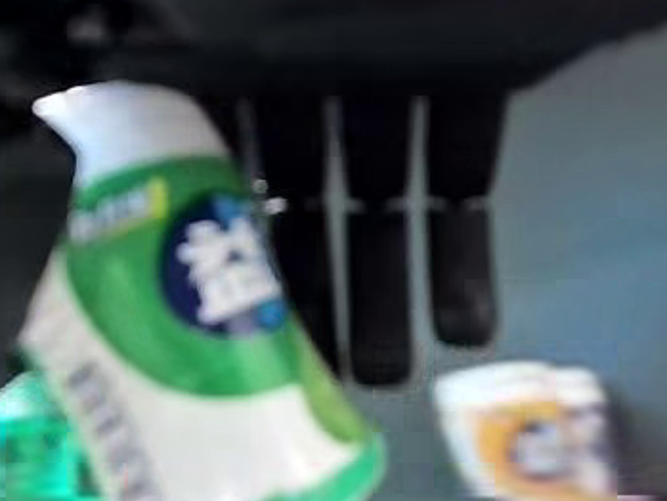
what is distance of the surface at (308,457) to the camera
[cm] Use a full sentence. The surface at (308,457) appears at a camera distance of 9.2 cm.
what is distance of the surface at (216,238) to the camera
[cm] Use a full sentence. The surface at (216,238) appears at a camera distance of 9.1 cm.
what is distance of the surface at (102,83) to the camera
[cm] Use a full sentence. The surface at (102,83) appears at a camera distance of 8.7 cm.
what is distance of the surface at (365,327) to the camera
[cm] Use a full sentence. The surface at (365,327) appears at a camera distance of 12.6 cm.
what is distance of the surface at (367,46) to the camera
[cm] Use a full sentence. The surface at (367,46) appears at a camera distance of 6.7 cm.
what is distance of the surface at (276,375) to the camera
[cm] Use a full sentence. The surface at (276,375) appears at a camera distance of 9.3 cm.
